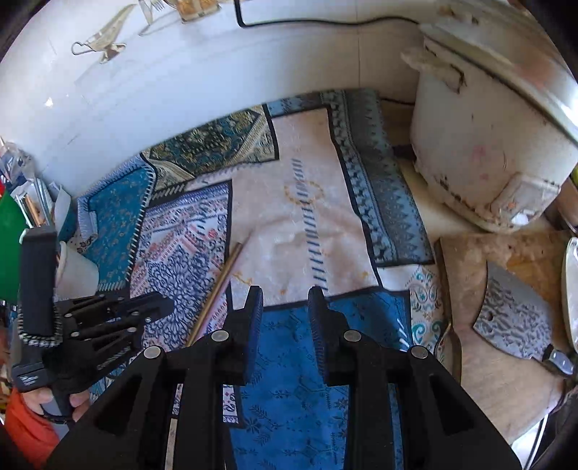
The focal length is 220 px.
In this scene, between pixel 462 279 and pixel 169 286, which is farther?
pixel 169 286

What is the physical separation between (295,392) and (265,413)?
0.042m

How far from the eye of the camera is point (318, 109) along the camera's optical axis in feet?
1.000

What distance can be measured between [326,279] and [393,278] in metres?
0.076

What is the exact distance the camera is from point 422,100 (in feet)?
0.652

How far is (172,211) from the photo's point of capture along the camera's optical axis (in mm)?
323

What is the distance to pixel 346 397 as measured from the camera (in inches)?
6.89

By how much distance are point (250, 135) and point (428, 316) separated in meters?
0.362

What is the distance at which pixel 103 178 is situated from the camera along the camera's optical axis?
35.0 centimetres

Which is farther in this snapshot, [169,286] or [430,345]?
[169,286]

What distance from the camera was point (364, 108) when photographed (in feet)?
0.900

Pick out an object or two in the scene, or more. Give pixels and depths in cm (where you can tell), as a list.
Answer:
- patchwork-print cloth (311,217): 27.1 cm
- wooden board (470,275): 18.2 cm
- cleaver (513,318)
- white cooker (481,152)

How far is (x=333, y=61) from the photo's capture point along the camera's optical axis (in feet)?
0.790

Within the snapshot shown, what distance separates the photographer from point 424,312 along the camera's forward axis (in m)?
0.194

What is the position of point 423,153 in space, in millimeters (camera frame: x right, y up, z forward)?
(180, 110, 229)

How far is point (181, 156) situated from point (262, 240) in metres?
0.241

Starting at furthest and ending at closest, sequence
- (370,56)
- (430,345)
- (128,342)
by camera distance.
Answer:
1. (370,56)
2. (430,345)
3. (128,342)

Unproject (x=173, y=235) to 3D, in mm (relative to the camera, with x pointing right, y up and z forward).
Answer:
(-160, 6, 301)
